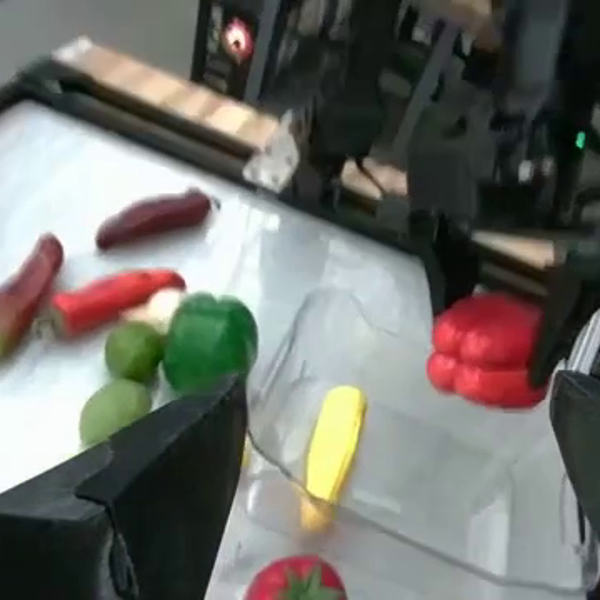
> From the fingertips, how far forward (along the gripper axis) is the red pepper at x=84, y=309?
About 12.7 in.
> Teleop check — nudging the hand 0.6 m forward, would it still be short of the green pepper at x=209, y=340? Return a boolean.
False
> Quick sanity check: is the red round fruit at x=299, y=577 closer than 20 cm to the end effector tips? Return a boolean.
False
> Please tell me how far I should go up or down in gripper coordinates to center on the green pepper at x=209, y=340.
Down 4.3 in.
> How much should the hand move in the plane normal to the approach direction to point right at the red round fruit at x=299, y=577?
Left 1.7 in, then down 8.5 in.
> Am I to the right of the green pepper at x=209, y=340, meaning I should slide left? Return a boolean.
True
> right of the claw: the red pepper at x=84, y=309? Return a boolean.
False
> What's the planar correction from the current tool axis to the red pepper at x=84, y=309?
Left 9.2 in, then down 4.0 in.
